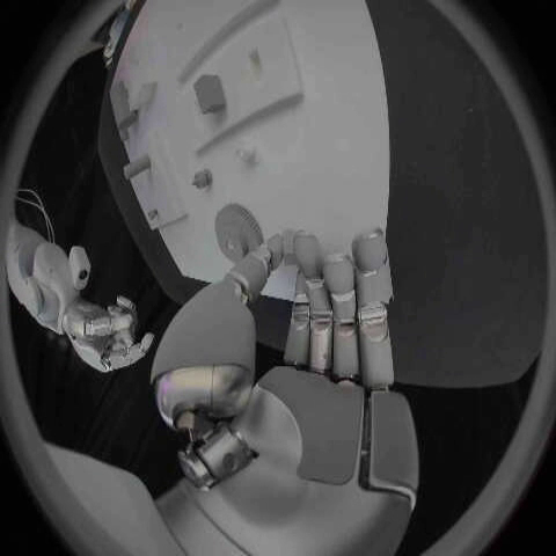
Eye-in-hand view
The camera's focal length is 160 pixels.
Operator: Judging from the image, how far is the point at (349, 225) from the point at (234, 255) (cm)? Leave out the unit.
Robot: 11.4
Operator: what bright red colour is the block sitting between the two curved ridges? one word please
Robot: grey
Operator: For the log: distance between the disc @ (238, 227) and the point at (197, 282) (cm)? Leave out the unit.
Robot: 21.8
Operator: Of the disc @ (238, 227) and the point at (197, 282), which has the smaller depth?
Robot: disc @ (238, 227)
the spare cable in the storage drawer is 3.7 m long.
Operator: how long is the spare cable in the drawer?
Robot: 3.7 m
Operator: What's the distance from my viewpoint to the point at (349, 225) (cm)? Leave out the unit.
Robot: 11.8
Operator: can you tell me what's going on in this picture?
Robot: a robot hand with padded fingers reaches over a pale board holding a toothed wheel, a block and other small parts, while another robot hand rests off to the left.
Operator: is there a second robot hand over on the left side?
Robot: yes, there is
